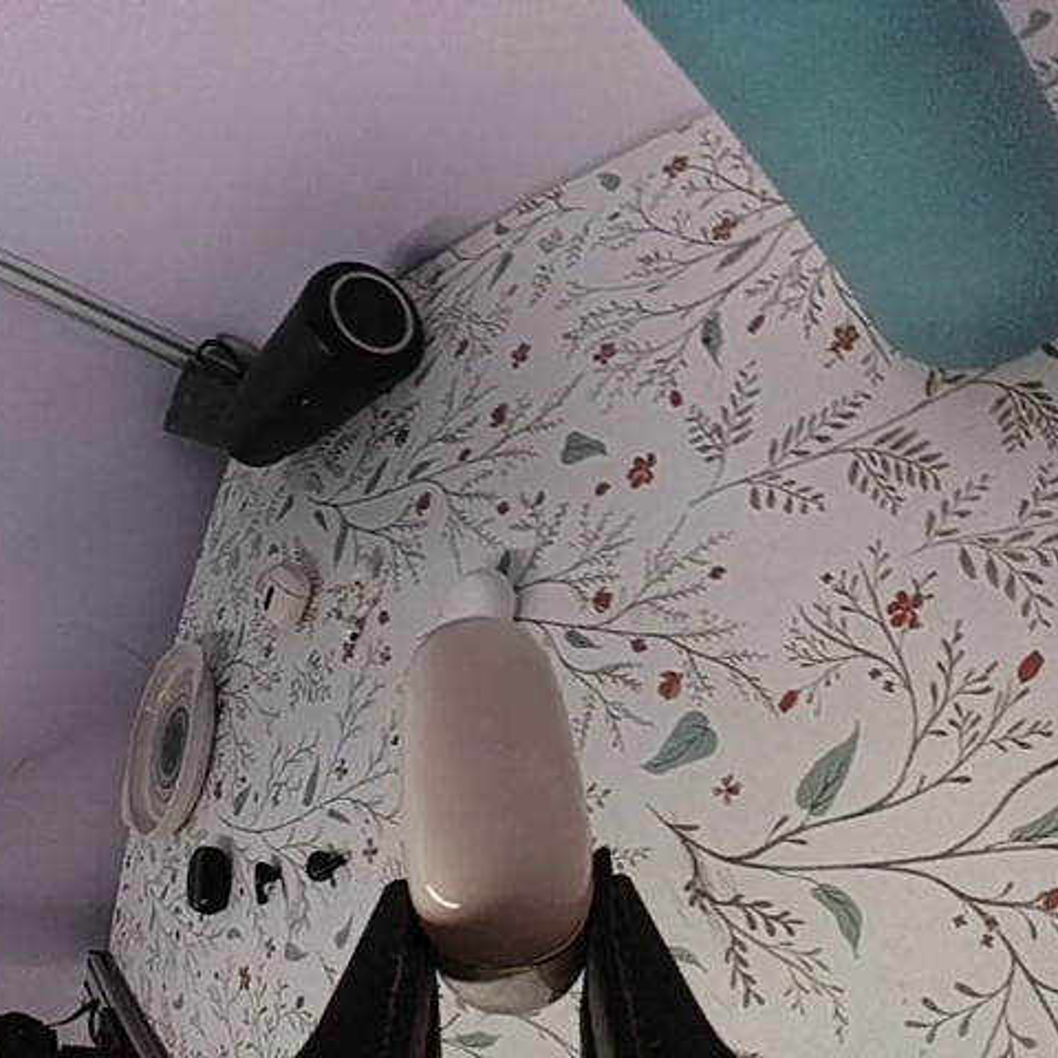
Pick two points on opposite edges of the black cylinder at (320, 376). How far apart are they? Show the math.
Real size ≈ 8.6 cm
Edge pixels: (280, 324), (350, 415)
Apparent size = √((350 − 280)² + (415 − 324)²) = 115 px
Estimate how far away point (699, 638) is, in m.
0.277
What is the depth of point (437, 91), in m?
0.422
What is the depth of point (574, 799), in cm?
8.4
